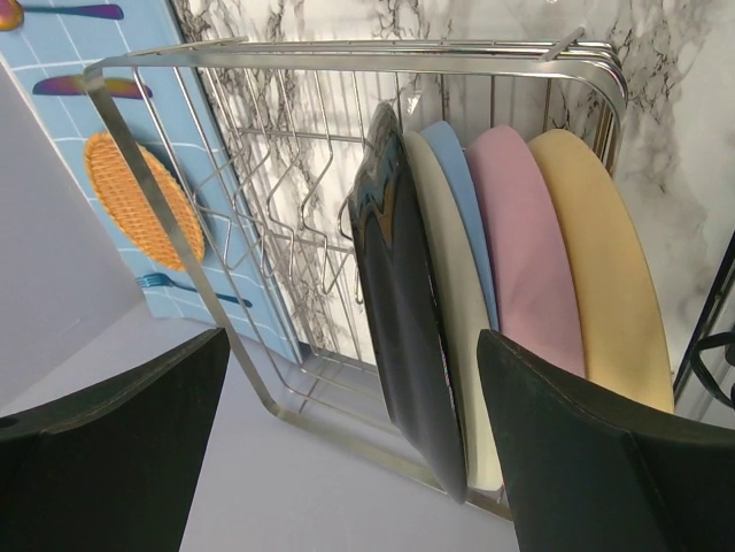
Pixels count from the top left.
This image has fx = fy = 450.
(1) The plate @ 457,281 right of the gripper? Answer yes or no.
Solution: yes
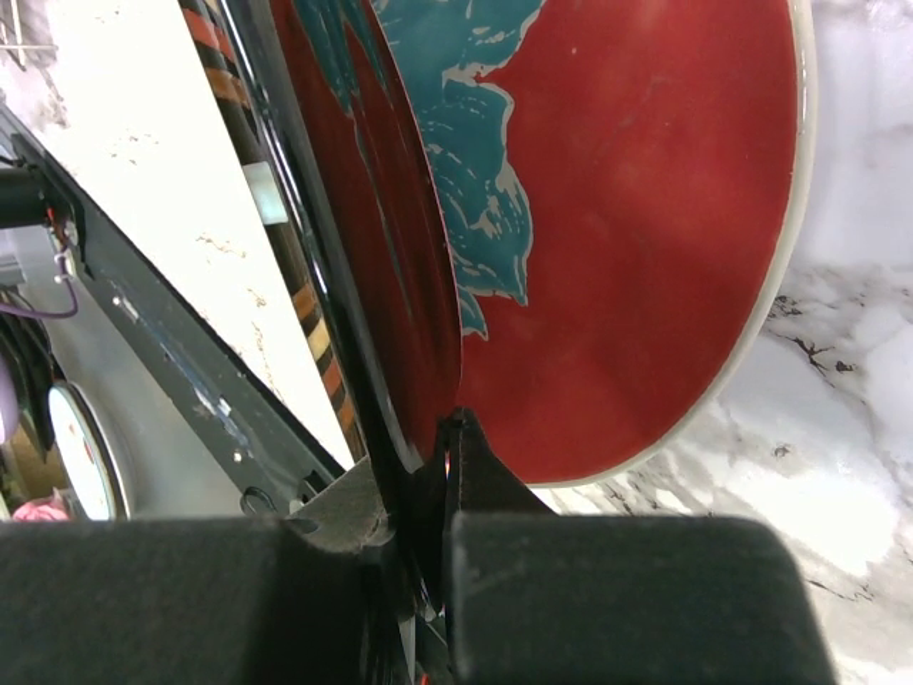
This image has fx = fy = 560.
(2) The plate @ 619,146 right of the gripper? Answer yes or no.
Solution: yes
